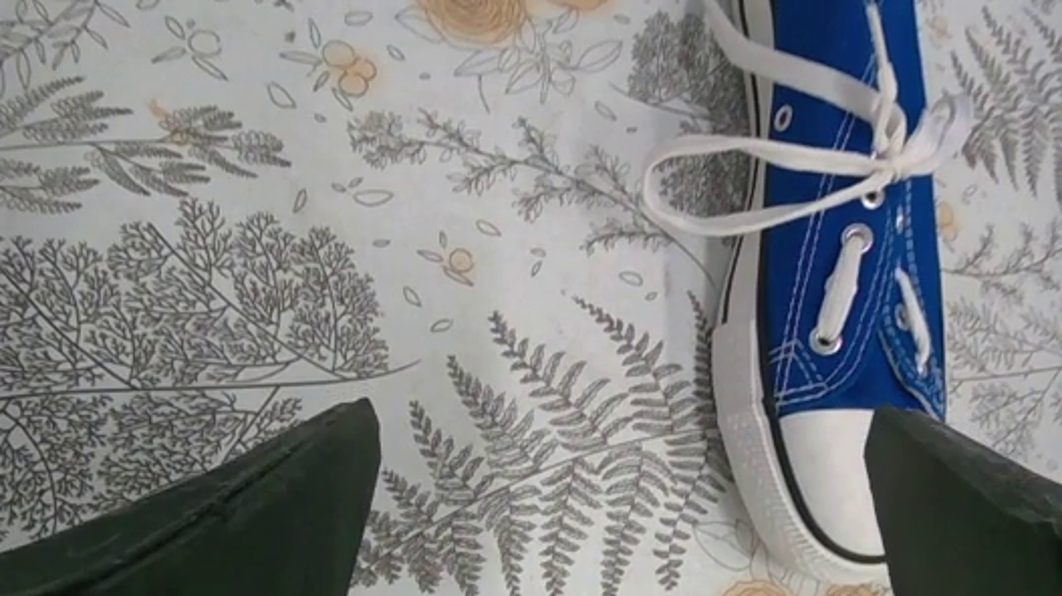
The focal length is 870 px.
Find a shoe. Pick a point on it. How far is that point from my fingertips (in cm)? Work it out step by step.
Where the fingertips would meet: pixel (624, 428), depth ~ 14.9 cm
Shoe: pixel (825, 351), depth ~ 27.0 cm
Ahead = object depth - fingertip depth = 27.0 - 14.9 = 12.1 cm
Right of the fingertips ~ 6.1 cm
Down from the fingertips ~ -0.9 cm
Total distance = sqrt(ahead**2 + right**2 + down**2) = sqrt(12.1**2 + 6.1**2 + (-0.9)**2) = 13.6 cm
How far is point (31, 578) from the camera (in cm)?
7.5
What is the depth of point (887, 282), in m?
0.286
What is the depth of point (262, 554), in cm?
10.4
